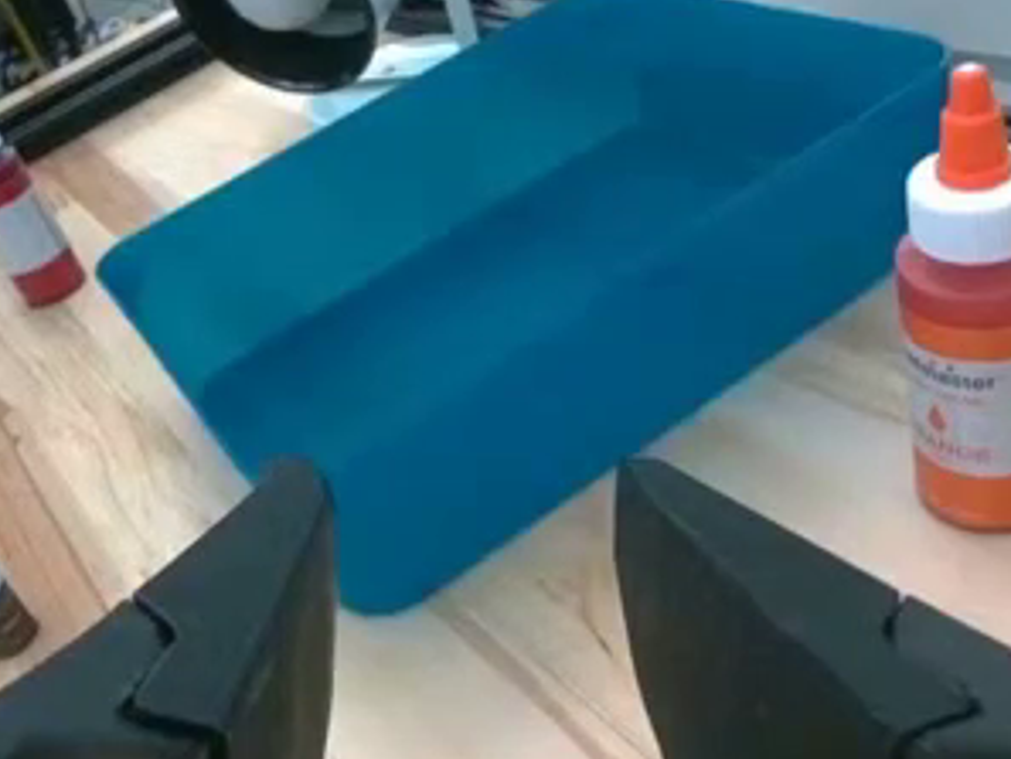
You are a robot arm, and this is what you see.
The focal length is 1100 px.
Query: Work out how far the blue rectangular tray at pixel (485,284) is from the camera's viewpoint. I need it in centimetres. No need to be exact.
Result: approximately 44 centimetres
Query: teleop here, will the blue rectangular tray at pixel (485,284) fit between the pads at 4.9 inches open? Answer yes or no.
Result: no
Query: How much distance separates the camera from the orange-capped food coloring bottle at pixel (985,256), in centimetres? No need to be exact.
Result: approximately 23 centimetres
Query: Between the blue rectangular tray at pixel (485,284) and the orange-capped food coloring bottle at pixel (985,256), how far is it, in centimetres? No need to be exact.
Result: approximately 23 centimetres
